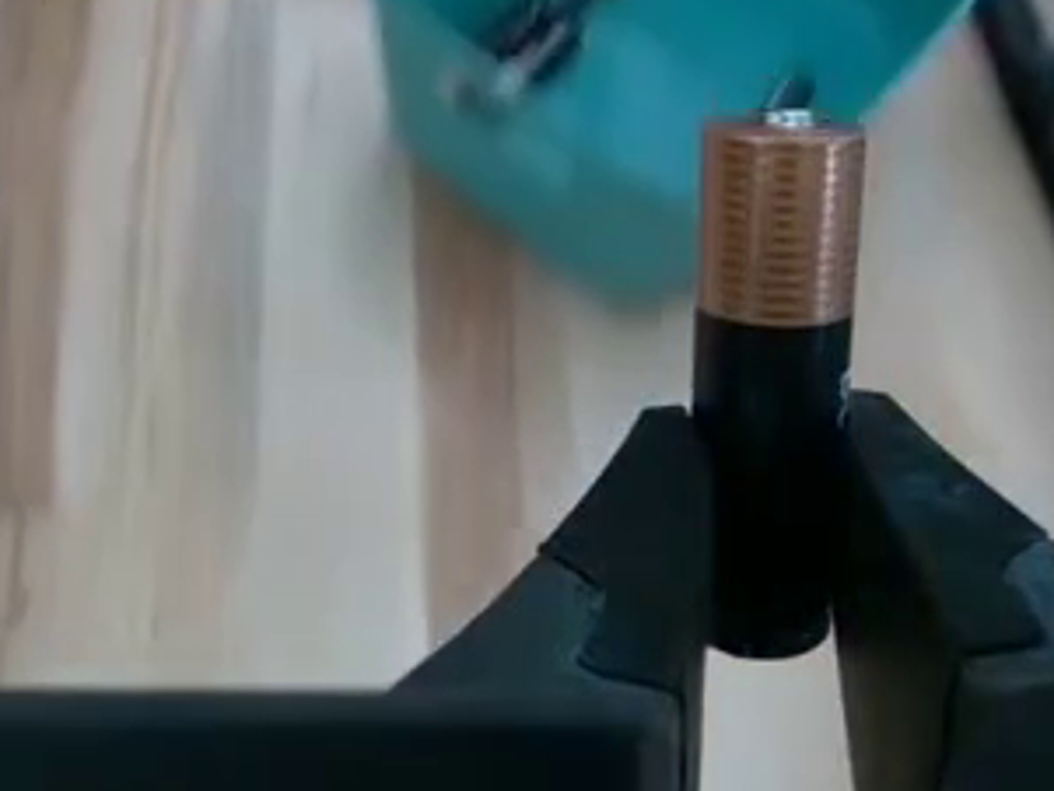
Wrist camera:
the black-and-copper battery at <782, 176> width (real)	1.4 cm
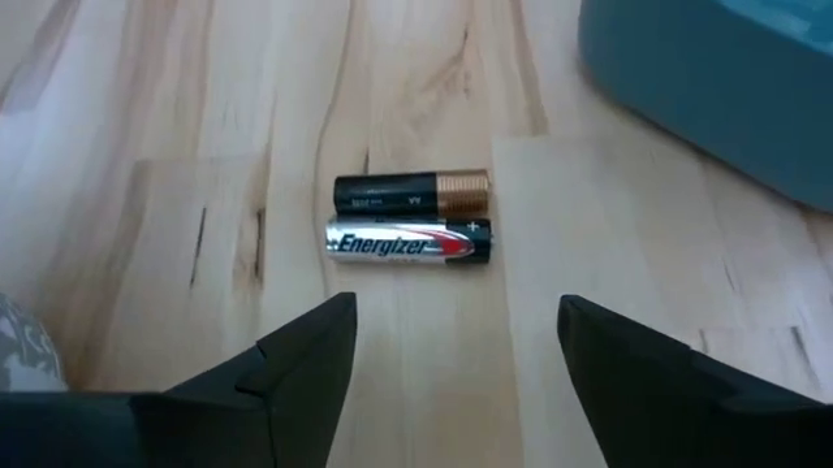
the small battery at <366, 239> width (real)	1.3 cm
